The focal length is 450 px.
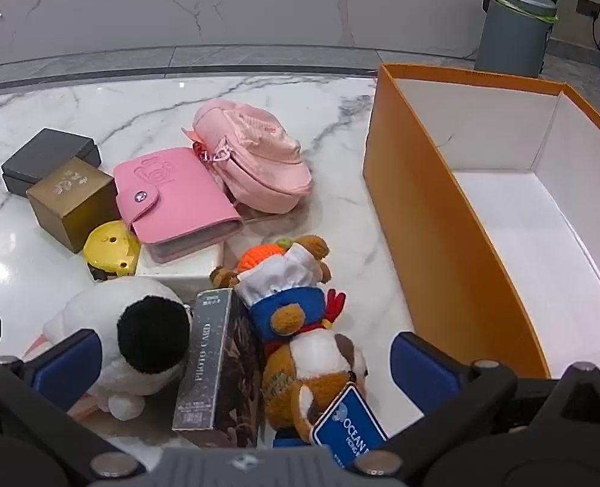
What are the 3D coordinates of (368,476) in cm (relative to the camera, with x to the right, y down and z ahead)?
(1.1, 3.3, 5.8)

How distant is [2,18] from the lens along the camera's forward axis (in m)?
1.32

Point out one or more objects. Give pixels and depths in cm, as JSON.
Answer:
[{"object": "dark photo box", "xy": [216, 363], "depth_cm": 21.2}, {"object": "white plush", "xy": [135, 333], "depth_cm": 19.3}, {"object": "bear", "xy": [304, 338], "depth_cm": 21.8}, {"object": "orange bin", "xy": [464, 243], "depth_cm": 22.9}]

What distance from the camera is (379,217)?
374 mm

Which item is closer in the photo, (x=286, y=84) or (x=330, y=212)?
(x=330, y=212)

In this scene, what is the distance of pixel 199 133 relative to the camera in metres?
0.37

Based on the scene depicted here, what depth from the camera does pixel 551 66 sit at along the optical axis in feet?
5.79

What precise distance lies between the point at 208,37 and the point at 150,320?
1.57 meters

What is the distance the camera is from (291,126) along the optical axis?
0.47 meters

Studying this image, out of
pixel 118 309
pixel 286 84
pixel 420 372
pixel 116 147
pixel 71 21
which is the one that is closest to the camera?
pixel 420 372

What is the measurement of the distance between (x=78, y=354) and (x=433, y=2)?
175.7 cm

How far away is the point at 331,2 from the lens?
1.47 metres

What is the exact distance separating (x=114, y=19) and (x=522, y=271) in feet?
5.30

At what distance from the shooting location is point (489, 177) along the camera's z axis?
0.43 meters

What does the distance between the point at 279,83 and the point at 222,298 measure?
1.250 feet

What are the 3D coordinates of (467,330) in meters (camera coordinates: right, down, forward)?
(0.090, 0.046, 0.227)

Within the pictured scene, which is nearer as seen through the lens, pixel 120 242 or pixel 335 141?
pixel 120 242

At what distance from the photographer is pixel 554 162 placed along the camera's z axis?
406mm
